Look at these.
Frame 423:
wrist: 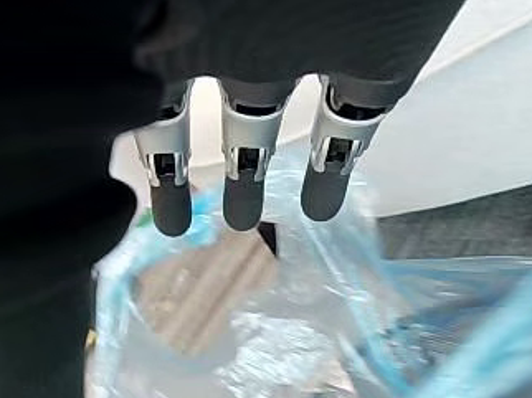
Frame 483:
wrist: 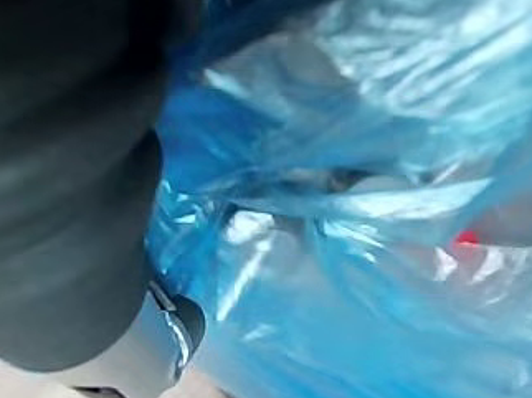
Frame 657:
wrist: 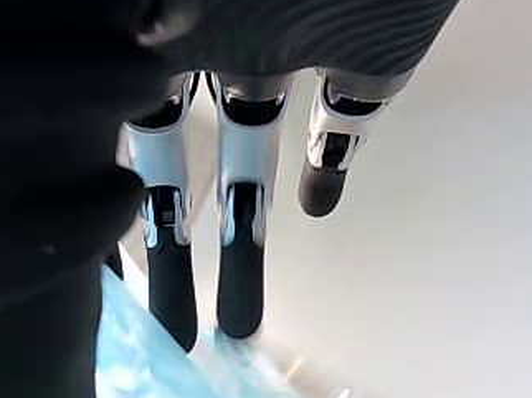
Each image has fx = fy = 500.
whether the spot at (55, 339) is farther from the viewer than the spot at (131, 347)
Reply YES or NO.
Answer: NO.
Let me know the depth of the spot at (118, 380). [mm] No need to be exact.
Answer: 139 mm.
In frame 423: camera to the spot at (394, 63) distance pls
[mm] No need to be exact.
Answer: 84 mm.
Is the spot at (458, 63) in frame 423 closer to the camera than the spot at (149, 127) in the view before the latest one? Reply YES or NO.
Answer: NO.
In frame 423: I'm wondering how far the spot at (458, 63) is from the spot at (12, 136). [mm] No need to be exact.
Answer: 408 mm.
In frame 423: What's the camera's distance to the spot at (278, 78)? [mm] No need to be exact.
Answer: 82 mm.
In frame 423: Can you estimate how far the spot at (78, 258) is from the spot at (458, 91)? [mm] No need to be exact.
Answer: 417 mm.
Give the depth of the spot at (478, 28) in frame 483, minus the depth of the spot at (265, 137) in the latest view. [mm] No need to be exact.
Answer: -49 mm.
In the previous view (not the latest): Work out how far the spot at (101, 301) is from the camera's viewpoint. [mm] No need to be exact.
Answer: 74 mm.
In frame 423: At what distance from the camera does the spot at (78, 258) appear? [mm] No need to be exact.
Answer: 58 mm.
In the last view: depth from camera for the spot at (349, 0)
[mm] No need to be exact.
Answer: 73 mm.
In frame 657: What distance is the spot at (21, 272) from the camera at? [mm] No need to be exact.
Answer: 53 mm.
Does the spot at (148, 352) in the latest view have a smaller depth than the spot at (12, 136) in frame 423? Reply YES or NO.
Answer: NO.
